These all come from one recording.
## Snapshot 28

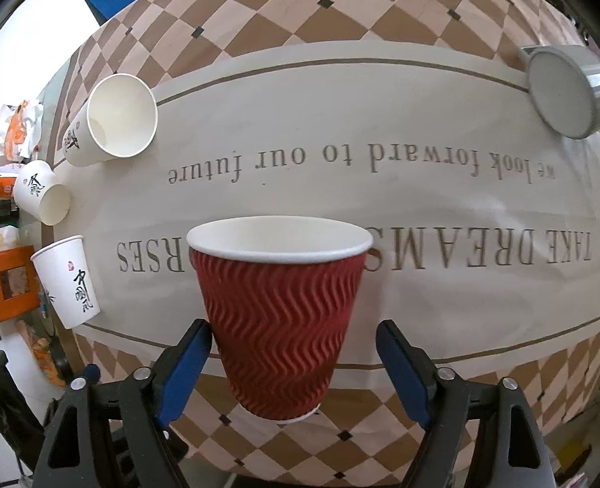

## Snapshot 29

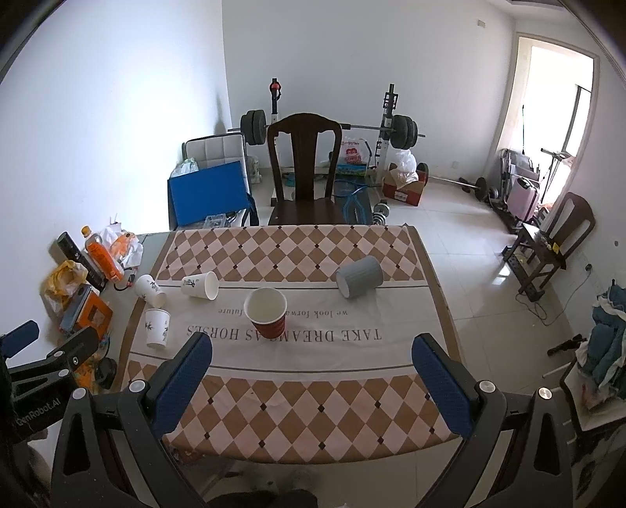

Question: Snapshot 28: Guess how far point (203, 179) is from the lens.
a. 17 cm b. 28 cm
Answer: a

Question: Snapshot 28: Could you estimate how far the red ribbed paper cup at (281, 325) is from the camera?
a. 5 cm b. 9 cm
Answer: b

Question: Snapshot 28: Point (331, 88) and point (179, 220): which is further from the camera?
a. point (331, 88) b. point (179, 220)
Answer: b

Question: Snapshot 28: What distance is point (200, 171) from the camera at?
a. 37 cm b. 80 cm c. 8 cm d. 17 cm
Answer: d

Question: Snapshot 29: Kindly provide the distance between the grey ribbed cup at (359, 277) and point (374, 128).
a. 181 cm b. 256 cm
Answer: a

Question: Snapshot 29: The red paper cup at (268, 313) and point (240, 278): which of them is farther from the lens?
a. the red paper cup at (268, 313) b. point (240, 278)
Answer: b

